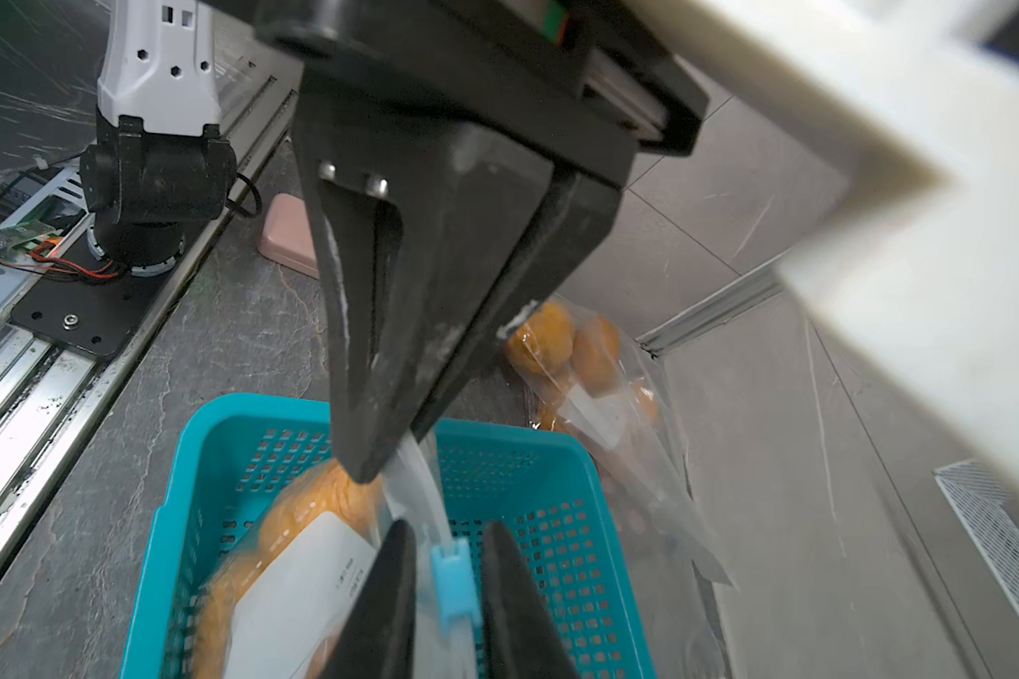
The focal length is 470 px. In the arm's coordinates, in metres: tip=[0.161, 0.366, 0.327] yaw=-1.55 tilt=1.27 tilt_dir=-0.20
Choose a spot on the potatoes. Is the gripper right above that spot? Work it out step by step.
Potatoes: at (310, 499)
Going straight down, the gripper lands at: (458, 541)
Error right in the picture ≈ 0.017 m (measured parallel to the ground, though from here the point appears left of the landing spot)
Error up in the picture ≈ 0.049 m
Picture right, in the arm's axes = (cos(yaw), sin(yaw)) = (cos(-1.55), sin(-1.55)) = (0.021, -1.000)
Picture up, in the arm's axes = (-sin(yaw), cos(yaw)) = (1.000, 0.021)
Move = error right × picture right + error up × picture up = 0.017 × (0.021, -1.000) + 0.049 × (1.000, 0.021) = (0.049, -0.016) m
New position = tip + move = (0.161, 0.366) + (0.049, -0.016) = (0.210, 0.350) m
Distance to move = √(0.049² + (-0.016)²) = 0.052 m
Lined up (within 0.02 m)? 0.052 ≥ 0.02, so no
